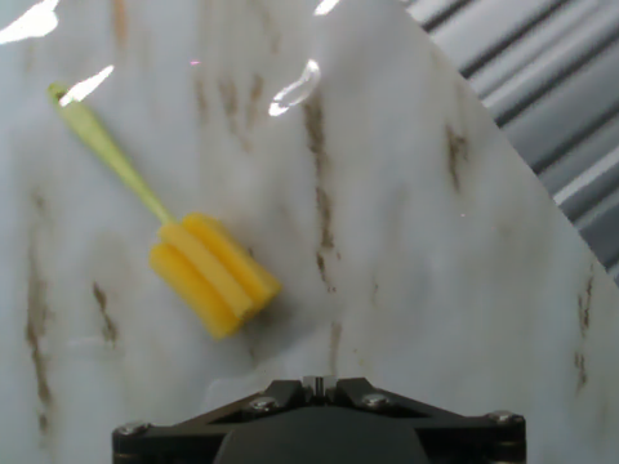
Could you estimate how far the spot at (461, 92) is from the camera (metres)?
0.387
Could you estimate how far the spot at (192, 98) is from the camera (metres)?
0.387
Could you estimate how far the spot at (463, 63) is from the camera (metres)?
0.389
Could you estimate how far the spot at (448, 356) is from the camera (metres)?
0.383
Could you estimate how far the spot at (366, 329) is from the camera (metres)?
0.383
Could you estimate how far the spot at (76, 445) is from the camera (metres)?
0.381
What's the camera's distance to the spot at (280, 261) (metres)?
0.385
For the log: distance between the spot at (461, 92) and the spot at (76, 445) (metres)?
0.340
